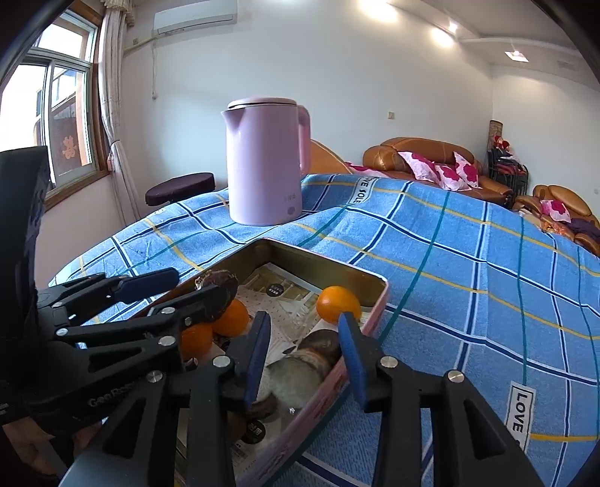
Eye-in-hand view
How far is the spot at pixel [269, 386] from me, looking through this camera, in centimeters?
12.5 centimeters
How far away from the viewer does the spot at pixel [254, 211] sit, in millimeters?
372 millimeters
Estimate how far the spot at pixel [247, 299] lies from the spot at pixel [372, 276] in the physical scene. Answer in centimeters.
12.6 centimeters
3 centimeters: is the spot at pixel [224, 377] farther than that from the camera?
Yes
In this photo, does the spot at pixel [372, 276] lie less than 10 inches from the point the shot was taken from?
Yes
